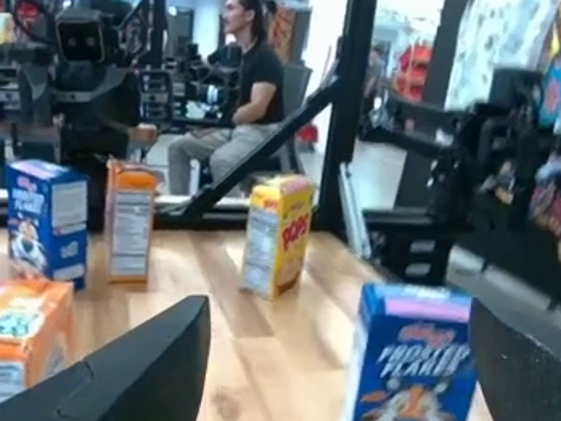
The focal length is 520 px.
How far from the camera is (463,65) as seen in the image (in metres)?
3.321

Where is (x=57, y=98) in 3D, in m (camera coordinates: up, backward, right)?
(0.114, -0.541, -0.227)

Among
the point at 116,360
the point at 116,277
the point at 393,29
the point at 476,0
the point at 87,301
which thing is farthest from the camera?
the point at 393,29

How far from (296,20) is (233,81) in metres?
1.475

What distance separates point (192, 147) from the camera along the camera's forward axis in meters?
2.617

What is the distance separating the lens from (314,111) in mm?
775

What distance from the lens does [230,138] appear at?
2.717 m

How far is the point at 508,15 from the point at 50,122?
306.6 centimetres

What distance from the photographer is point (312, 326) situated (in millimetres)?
527

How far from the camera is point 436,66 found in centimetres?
369.7

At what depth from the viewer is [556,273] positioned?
2.427 metres

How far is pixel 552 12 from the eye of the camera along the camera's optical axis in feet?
8.571

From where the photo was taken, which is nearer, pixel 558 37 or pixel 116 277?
pixel 116 277

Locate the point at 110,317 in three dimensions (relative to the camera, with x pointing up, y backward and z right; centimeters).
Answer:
(-10.2, -50.0, -16.3)

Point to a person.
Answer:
[248, 74]

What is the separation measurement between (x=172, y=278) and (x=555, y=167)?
0.576 metres

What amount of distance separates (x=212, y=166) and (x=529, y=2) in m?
1.920

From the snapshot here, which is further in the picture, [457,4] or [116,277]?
[457,4]
